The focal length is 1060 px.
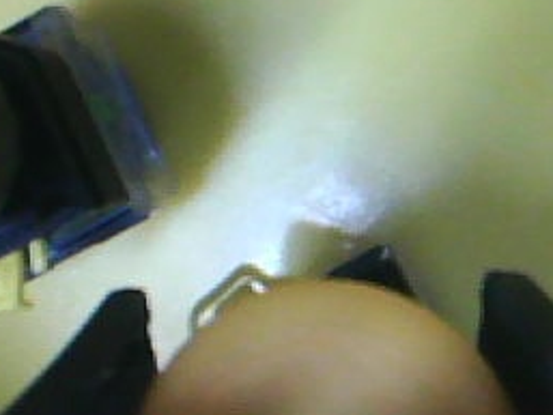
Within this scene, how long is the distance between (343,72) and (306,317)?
83mm

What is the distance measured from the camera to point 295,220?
0.176m

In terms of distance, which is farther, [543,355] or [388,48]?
[388,48]

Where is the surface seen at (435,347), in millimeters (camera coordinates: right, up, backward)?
(14, -12, -95)

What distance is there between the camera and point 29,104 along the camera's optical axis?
0.143m

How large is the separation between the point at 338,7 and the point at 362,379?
93mm

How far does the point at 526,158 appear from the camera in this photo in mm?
168

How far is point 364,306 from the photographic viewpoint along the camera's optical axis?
98 millimetres

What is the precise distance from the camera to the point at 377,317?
97 mm

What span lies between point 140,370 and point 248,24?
3.47 inches

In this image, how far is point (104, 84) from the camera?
16.8 cm

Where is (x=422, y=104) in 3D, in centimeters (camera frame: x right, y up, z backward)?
(2.4, 1.7, -17.1)

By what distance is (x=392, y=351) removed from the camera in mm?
94

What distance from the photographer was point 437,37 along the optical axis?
0.556 feet

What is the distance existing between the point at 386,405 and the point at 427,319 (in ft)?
0.034

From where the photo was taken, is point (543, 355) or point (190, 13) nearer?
point (543, 355)

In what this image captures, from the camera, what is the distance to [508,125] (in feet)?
0.551

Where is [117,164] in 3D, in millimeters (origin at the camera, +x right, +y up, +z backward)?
(-24, 6, -159)

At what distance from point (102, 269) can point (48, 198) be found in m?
0.040

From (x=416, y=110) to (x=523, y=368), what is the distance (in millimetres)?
81
